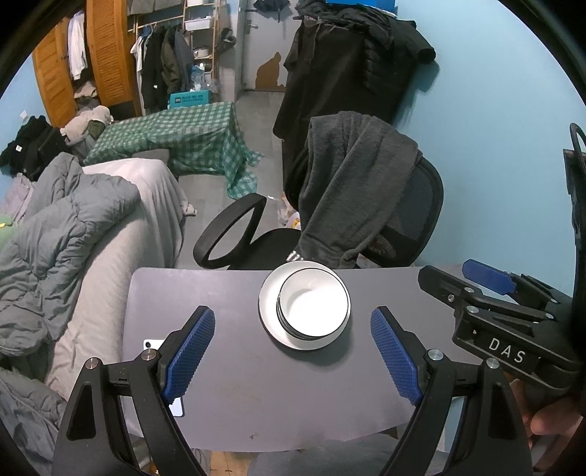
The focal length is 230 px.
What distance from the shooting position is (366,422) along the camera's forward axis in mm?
323

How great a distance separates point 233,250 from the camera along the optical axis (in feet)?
2.32

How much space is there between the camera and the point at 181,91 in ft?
4.38

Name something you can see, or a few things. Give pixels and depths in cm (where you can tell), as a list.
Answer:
- grey table [238,402]: 32.3 cm
- white plate [269,311]: 37.8 cm
- phone [175,402]
- black office chair [414,219]: 52.0 cm

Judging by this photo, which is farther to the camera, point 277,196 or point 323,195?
point 277,196

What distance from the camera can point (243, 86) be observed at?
2.18 metres

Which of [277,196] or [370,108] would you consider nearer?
[370,108]

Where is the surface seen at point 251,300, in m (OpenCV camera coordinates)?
(-0.079, 0.106, 0.426)

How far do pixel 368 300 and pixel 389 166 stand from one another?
31.7cm

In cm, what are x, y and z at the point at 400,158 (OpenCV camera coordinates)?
(25.6, -20.7, 45.9)

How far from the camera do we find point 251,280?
446mm

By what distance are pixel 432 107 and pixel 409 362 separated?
3.072 ft

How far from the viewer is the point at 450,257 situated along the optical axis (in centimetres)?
64.6

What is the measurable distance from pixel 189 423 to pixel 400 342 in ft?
1.36

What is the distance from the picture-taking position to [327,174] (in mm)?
571

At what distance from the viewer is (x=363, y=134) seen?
1.513 ft

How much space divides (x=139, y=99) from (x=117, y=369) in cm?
224.8

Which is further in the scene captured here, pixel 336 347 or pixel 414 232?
pixel 414 232
